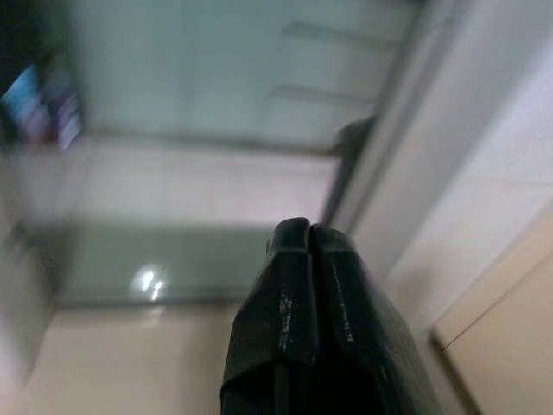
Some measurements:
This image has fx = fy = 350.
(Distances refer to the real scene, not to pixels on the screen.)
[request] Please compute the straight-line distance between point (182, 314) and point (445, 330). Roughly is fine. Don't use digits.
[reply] seven hundred twenty millimetres
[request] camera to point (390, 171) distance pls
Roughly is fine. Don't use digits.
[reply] seven hundred thirty millimetres
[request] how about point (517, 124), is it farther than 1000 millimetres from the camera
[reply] no
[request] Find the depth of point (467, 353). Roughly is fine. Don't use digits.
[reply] eight hundred ninety-six millimetres
